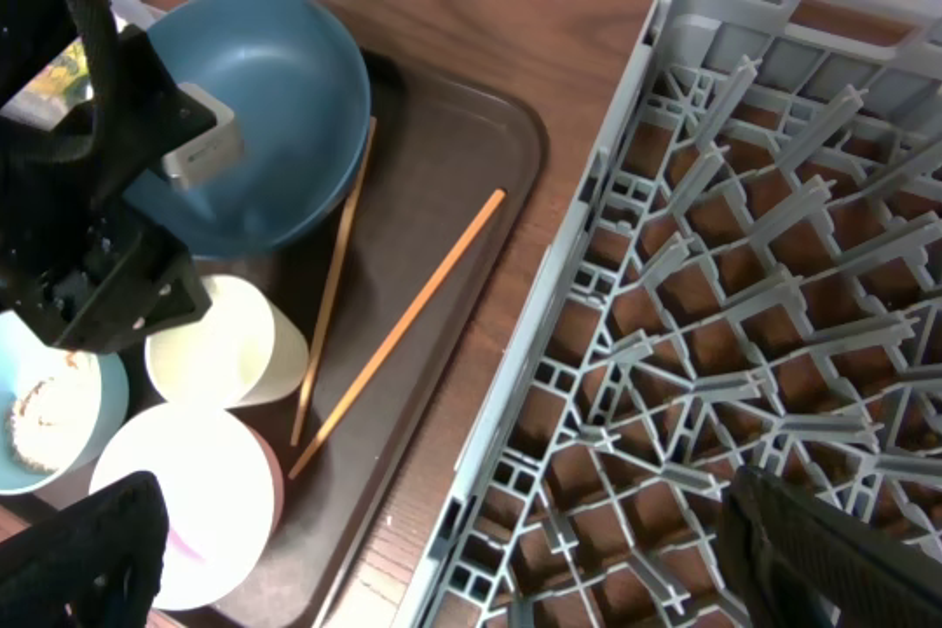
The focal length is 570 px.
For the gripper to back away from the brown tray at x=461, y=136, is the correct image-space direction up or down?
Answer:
down
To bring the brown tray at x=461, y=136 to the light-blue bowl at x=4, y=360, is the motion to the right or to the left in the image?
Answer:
left
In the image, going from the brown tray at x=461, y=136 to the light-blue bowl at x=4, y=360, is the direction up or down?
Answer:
down
